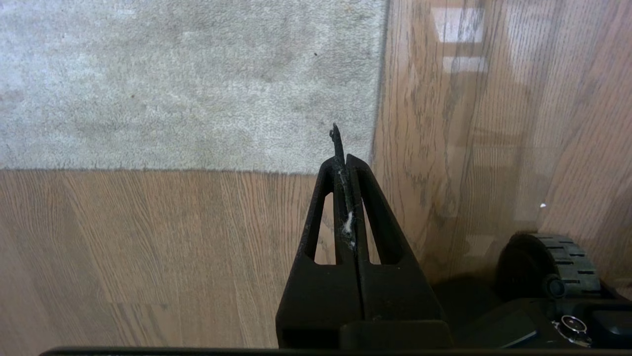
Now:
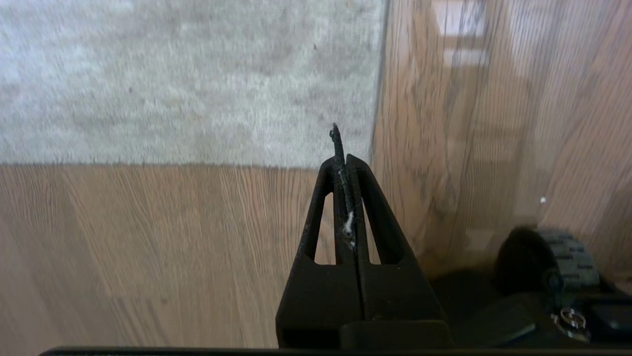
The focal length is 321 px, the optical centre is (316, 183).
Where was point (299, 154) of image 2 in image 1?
[300, 159]
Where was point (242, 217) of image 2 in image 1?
[242, 223]
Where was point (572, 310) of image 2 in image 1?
[573, 316]
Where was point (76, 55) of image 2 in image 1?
[79, 61]
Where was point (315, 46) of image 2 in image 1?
[315, 53]
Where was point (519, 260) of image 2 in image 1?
[519, 266]
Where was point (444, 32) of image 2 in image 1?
[443, 39]
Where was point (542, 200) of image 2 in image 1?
[542, 205]
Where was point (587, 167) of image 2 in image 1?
[587, 172]
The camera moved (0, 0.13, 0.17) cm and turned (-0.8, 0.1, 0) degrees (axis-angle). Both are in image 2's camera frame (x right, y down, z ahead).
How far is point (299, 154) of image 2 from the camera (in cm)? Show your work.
Same point in image 1: (300, 159)
Lens distortion: small
Corrected for the turn = (300, 159) rotated by (0.8, -0.1, 0) degrees = (299, 154)
Disparity in x = 299 - 299 = 0 px, too small to triangulate
Depth by eye ≈ 45.9 cm
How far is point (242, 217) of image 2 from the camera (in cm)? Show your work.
Same point in image 1: (242, 223)
Lens distortion: small
Corrected for the turn = (242, 223) rotated by (0.8, -0.1, 0) degrees = (242, 218)
Disparity in y = 218 - 217 = 1 px, too small to triangulate
Depth by eye ≈ 53.2 cm
